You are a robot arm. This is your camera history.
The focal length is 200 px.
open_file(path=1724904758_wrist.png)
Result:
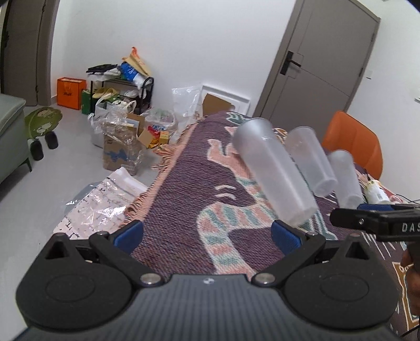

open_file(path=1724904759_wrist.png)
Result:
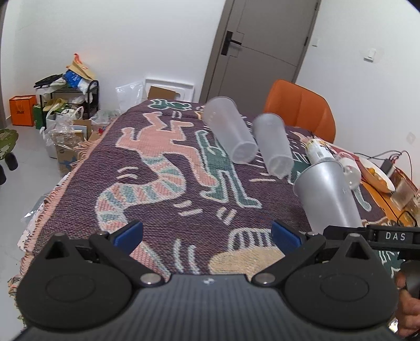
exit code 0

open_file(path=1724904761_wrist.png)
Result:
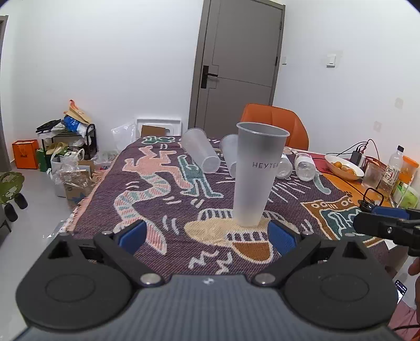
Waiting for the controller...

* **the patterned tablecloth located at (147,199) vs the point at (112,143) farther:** the point at (112,143)
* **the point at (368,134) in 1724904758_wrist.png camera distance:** 76.8 cm
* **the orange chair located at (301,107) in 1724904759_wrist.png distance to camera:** 87.6 cm
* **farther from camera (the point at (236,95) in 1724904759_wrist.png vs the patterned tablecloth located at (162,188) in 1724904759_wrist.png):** the point at (236,95) in 1724904759_wrist.png
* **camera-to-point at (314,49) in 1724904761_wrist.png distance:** 113.6 cm
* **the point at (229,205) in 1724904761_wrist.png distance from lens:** 39.9 cm
